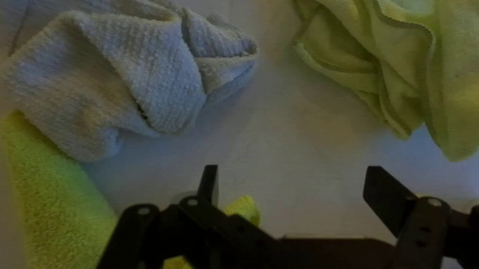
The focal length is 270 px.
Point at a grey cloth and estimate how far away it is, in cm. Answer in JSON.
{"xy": [132, 62], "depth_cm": 17.6}
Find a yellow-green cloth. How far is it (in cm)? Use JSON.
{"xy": [67, 215], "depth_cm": 19.4}
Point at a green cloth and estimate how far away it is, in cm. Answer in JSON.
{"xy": [393, 47], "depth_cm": 21.2}
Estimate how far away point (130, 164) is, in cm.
23.8
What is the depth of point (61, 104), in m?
0.179
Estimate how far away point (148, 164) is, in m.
0.240
